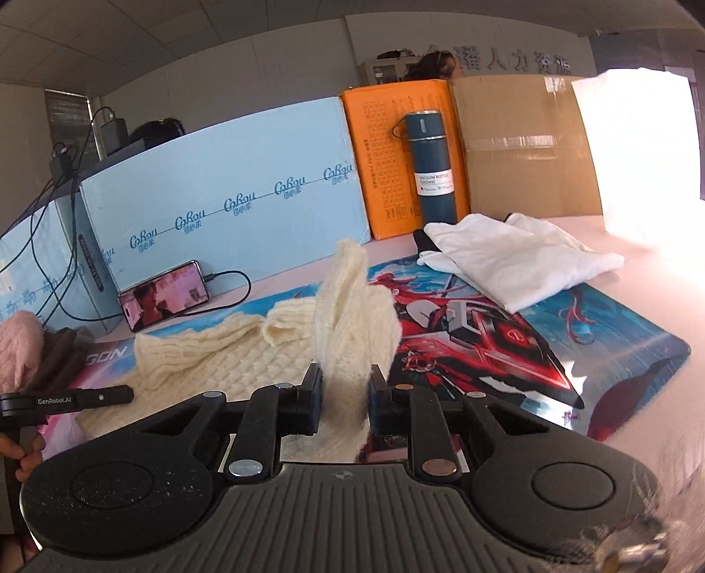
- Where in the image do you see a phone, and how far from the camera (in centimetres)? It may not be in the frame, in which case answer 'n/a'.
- column 165, row 300, 49.6 cm
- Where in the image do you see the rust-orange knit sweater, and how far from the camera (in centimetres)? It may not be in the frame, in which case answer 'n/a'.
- n/a
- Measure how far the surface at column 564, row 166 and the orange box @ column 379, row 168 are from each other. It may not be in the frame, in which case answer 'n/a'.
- 36.2 cm
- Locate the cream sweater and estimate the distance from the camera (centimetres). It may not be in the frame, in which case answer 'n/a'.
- column 212, row 353, 30.4 cm
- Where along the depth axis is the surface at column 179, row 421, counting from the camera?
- 7.5 cm
